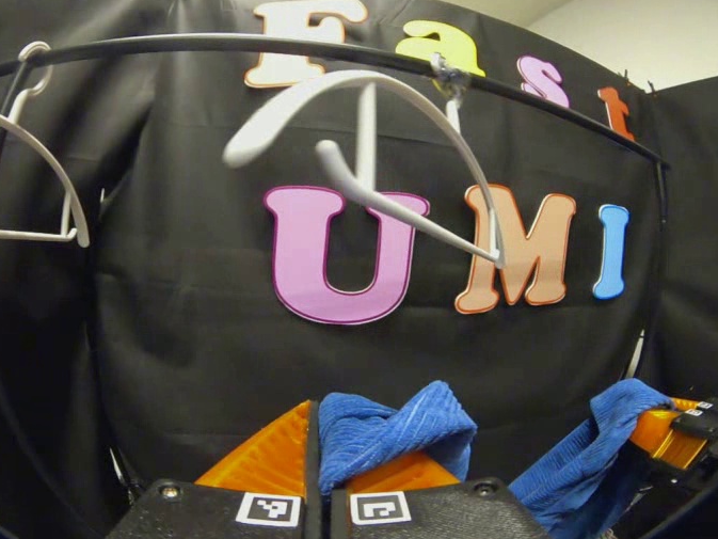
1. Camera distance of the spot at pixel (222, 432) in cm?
56.7 cm
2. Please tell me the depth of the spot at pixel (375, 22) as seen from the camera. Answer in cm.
59.7 cm
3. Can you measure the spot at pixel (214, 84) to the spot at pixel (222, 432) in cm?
79.8 cm
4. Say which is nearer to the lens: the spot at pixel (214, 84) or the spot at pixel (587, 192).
the spot at pixel (214, 84)
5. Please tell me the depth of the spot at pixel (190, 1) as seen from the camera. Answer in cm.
50.4 cm
